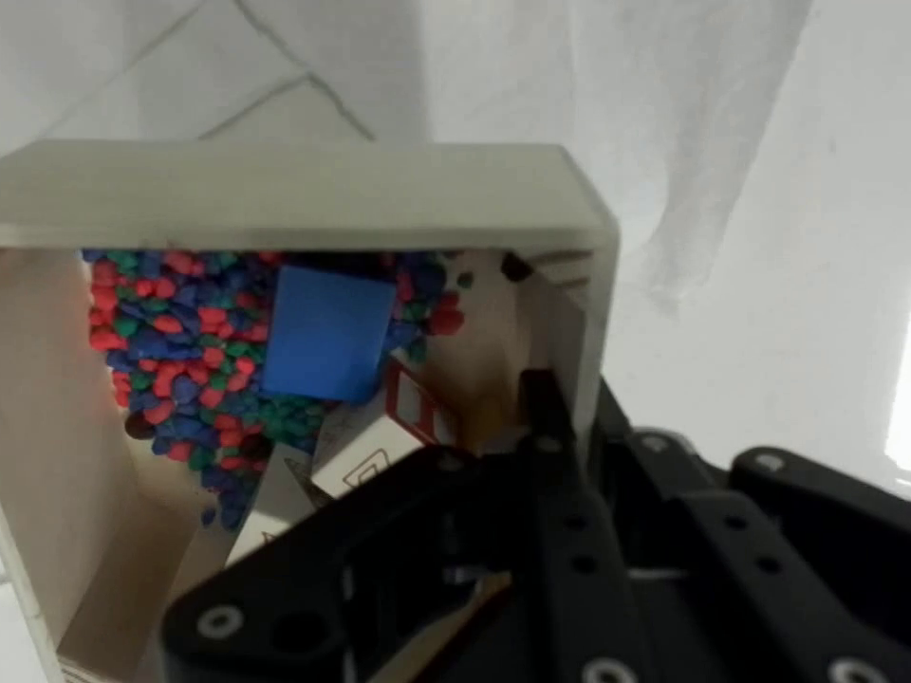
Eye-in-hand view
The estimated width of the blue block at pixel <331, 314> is 3.3 centimeters.
